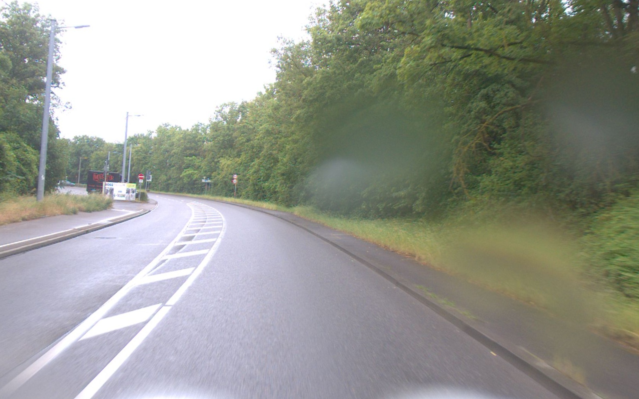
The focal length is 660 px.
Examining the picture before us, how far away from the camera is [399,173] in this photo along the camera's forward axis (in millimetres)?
29161

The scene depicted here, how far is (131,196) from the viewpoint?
70431 millimetres

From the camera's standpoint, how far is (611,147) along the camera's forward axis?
49.1ft

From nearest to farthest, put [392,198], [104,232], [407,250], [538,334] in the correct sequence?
[538,334]
[407,250]
[104,232]
[392,198]

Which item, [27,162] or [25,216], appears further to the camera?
[27,162]

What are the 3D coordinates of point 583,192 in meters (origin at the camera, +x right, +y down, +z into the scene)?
(6.26, -0.17, 15.72)

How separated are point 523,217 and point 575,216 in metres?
3.86

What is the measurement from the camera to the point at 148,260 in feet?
49.7

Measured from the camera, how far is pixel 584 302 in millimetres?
8080

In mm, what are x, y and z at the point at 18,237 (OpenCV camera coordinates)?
(-8704, 1055, 18858)

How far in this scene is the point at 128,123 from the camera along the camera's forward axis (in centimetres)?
7130

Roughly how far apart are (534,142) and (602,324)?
35.6ft

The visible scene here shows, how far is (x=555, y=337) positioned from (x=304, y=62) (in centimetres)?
4072

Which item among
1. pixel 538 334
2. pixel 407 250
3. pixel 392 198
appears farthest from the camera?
pixel 392 198

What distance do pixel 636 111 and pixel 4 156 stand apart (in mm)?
25396

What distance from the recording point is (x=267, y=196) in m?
73.9

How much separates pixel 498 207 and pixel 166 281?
38.0 ft

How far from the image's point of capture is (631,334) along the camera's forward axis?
6949 millimetres

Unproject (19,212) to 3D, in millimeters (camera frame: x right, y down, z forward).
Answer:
(-11913, 477, 25831)

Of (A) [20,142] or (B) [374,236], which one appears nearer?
(B) [374,236]

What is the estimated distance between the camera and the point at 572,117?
20795 mm

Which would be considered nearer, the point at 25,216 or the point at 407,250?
the point at 407,250

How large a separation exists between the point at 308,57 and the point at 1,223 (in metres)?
25.7
